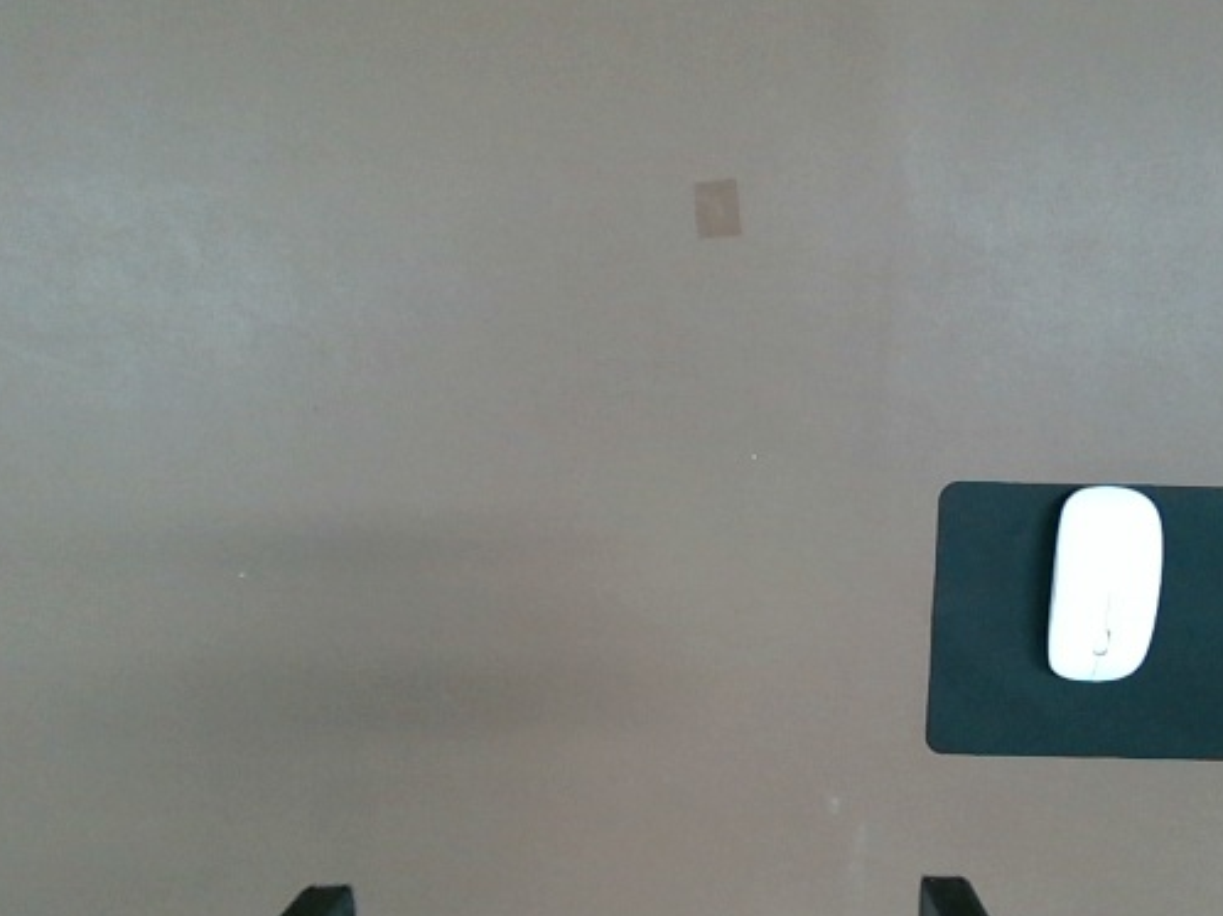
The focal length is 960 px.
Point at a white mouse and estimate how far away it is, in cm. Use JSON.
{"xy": [1113, 529], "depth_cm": 53.0}
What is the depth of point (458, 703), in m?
0.569
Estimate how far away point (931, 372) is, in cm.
53.2
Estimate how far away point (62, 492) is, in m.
0.555
